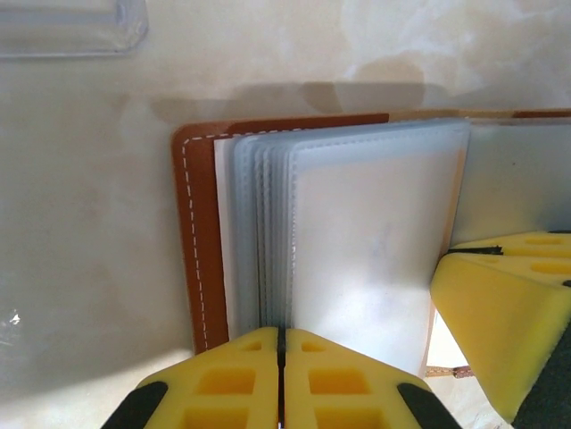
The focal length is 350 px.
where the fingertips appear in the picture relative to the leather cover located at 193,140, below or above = below
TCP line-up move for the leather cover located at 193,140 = left 2.0cm and up 5.3cm
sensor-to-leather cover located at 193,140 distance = 7.7cm
